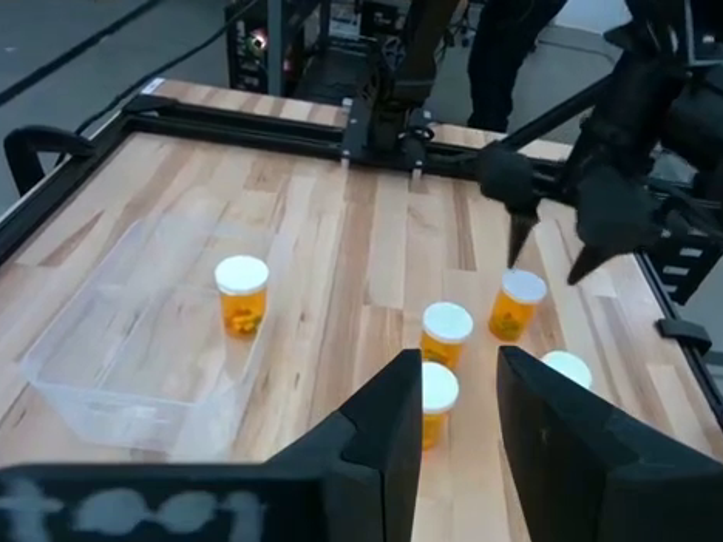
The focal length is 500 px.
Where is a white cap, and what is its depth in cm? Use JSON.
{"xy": [241, 271], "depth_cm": 44.1}
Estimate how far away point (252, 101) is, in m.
0.845
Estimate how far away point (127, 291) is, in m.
0.493
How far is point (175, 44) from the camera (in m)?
3.191
